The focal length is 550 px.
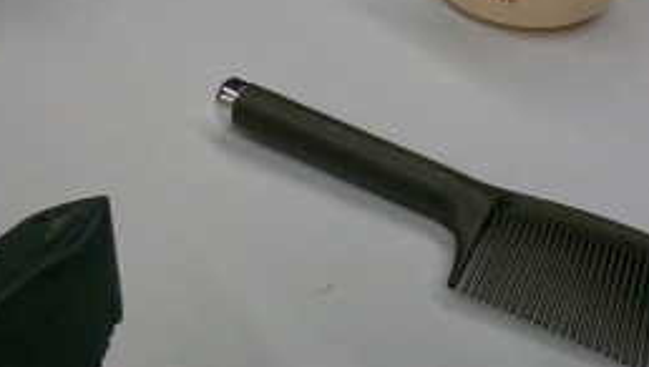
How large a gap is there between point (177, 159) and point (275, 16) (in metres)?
0.11

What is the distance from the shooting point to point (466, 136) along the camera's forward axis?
22.9cm

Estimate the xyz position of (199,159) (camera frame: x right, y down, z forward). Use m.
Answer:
(-0.050, -0.010, 0.221)

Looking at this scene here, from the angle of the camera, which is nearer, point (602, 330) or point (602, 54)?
point (602, 330)

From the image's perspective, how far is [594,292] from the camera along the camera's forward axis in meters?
0.17

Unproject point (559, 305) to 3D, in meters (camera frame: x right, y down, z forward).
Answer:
(0.073, 0.038, 0.167)

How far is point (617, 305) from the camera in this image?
165 mm

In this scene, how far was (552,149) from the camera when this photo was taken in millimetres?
224

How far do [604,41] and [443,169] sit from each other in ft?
0.49

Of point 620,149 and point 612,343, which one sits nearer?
point 612,343

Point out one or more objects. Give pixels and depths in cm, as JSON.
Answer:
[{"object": "comb", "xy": [459, 209], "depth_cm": 18.5}]

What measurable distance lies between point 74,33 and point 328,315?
20.8 centimetres

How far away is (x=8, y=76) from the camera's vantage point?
10.14 inches

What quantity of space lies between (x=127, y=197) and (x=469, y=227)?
0.411ft

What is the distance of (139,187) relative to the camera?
21.0cm

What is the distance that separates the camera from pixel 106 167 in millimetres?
218

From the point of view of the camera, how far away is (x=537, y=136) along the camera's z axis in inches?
9.02

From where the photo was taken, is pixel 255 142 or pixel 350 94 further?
pixel 350 94
